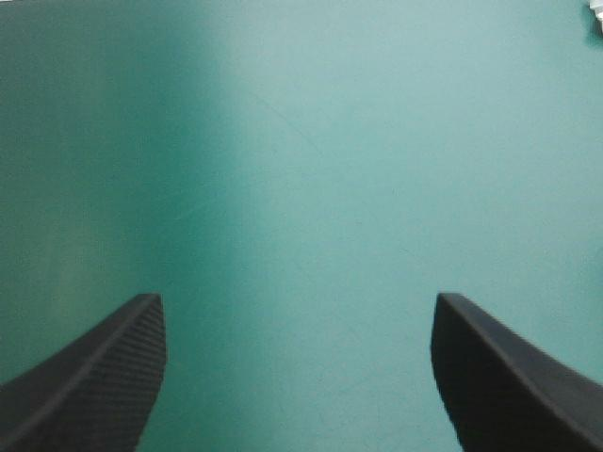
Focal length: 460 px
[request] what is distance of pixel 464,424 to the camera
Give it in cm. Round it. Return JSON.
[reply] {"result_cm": 10}
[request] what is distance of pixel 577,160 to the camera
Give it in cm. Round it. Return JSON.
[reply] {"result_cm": 45}
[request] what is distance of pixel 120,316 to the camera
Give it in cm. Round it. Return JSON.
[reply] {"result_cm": 10}
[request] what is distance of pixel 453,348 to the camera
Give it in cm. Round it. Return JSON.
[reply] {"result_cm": 11}
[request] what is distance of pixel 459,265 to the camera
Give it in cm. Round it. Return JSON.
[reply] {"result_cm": 38}
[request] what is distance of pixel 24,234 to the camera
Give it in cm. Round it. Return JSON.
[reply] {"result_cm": 38}
